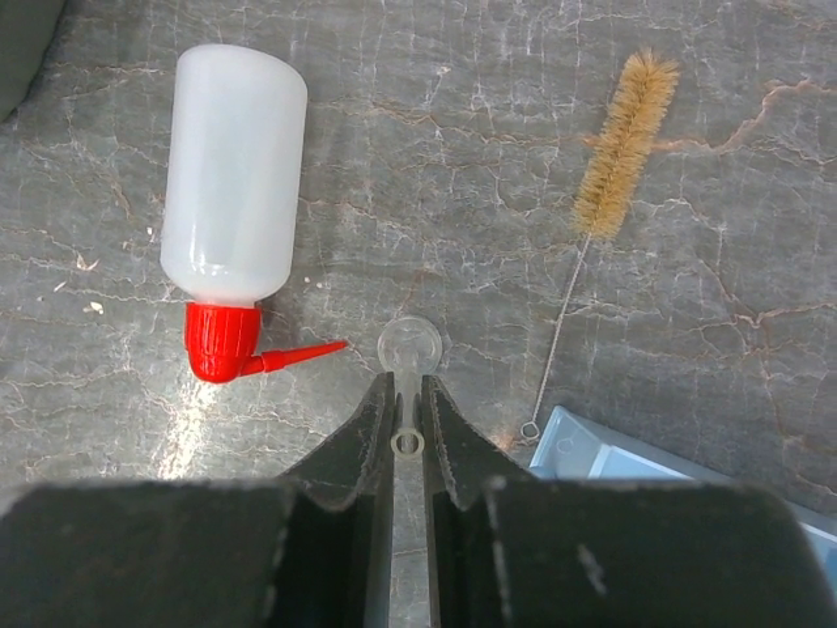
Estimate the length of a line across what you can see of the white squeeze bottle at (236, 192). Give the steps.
Actual size ≈ 14.8 cm
Edges: (214, 45), (263, 370)
Size in the image = √((263 − 214)² + (370 − 45)²) = 329 px
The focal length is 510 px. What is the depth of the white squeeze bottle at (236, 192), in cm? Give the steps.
Depth = focal length × actual size / size in the image = 510 × 14.8 / 329 = 22.9 cm
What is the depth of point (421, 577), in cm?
27.9
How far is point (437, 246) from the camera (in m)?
0.27
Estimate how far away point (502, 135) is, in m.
0.27
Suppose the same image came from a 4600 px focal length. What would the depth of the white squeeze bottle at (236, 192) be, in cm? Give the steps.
Depth = focal length × actual size / size in the image = 4600 × 14.8 / 329 = 206.9 cm
